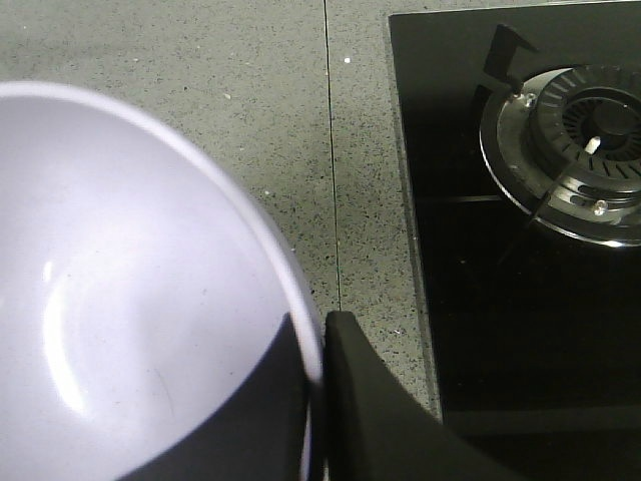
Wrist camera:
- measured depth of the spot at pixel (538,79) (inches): 16.7
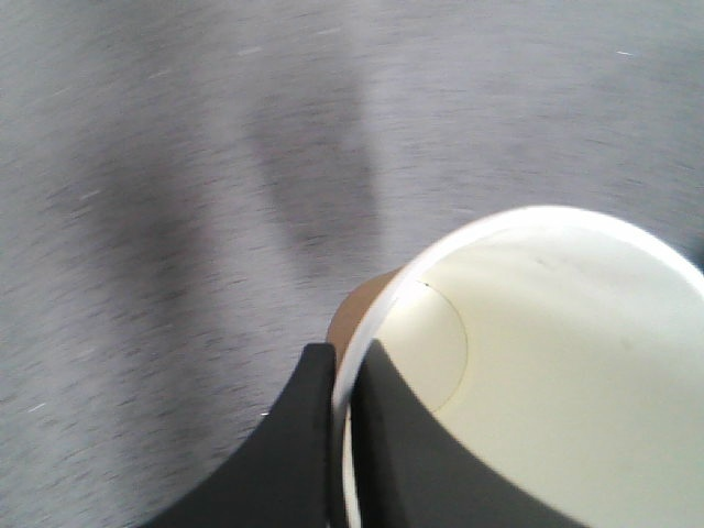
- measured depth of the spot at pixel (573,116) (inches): 14.2
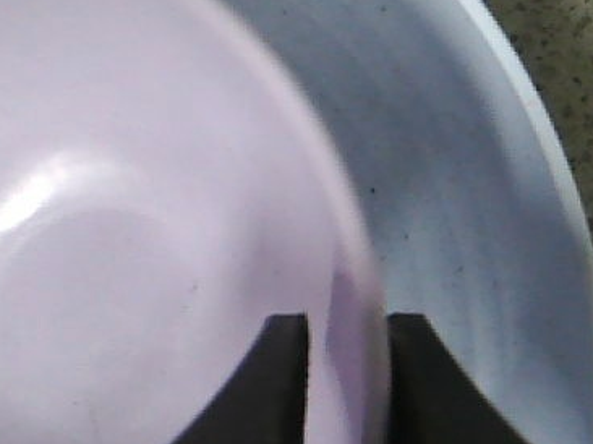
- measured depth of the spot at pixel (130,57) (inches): 6.2
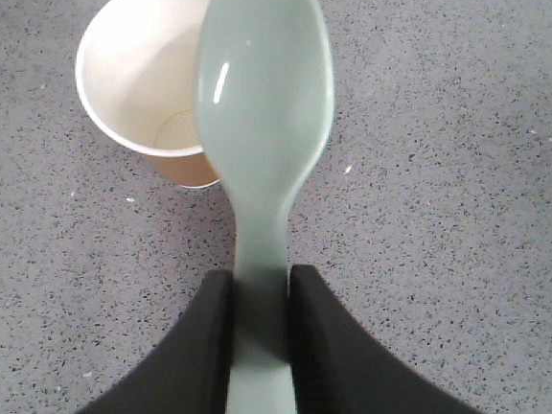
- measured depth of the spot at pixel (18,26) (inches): 14.0
